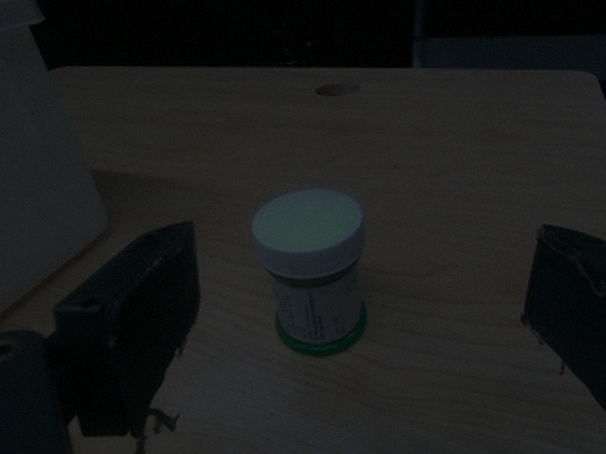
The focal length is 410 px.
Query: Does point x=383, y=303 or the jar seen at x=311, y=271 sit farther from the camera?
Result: point x=383, y=303
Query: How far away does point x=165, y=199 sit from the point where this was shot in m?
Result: 0.285 m
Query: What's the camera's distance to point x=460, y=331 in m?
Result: 0.163 m
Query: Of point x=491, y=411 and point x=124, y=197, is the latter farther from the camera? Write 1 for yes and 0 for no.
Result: 1
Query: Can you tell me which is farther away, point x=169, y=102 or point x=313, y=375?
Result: point x=169, y=102
